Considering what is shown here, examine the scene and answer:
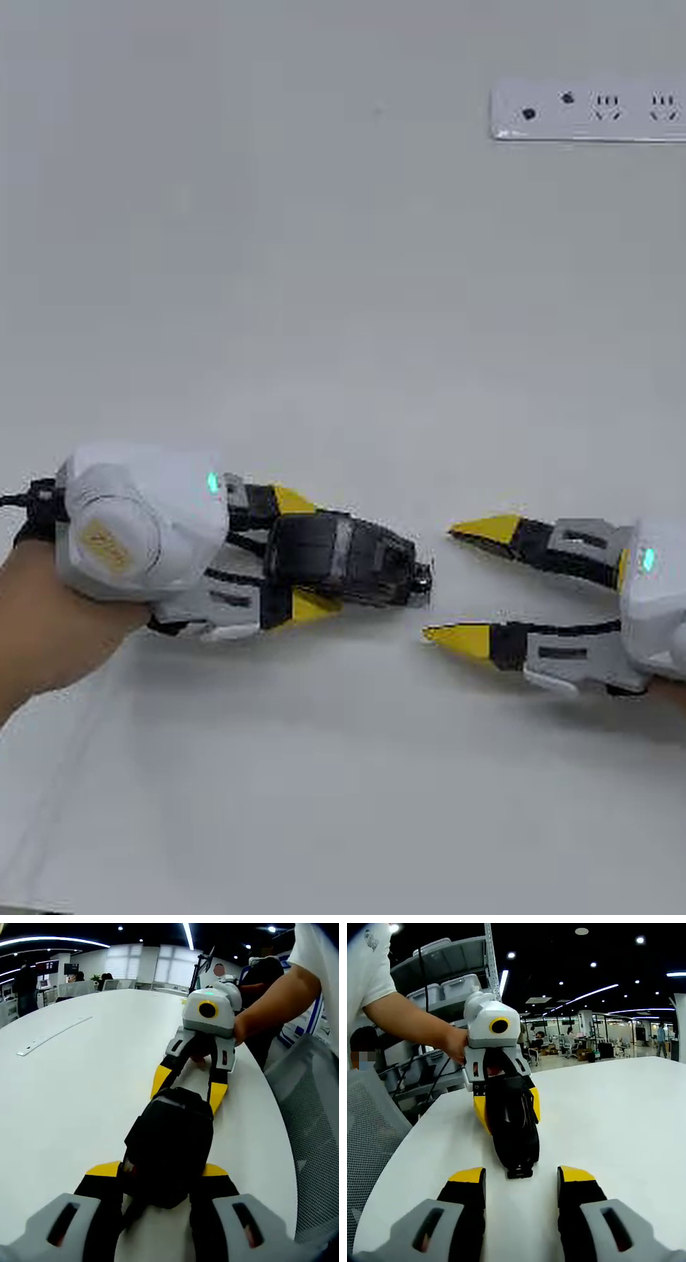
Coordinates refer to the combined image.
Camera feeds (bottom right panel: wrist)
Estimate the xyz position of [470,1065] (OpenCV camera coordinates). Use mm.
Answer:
(-66, -39, 204)

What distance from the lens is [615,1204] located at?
4.2 centimetres

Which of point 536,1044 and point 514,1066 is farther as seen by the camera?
point 536,1044

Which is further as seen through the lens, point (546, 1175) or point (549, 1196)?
point (546, 1175)

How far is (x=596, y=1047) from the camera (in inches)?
166.20

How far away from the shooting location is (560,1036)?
5125mm

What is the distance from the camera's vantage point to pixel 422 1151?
0.185m

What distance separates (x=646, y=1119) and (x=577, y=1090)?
0.171 meters

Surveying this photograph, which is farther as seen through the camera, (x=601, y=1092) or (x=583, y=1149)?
(x=601, y=1092)

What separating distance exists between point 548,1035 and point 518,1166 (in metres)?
5.876

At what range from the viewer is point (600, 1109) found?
0.716 feet

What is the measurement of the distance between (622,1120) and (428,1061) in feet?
4.394

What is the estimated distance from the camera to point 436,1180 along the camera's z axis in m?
0.130

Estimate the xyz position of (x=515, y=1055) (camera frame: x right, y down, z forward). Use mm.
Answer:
(-2, -60, 235)

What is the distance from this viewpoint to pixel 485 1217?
0.089m

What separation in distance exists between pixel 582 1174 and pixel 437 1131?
0.249 meters

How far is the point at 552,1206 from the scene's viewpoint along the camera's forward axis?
0.091 metres

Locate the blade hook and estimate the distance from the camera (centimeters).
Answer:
(520, 1171), 12.7 centimeters
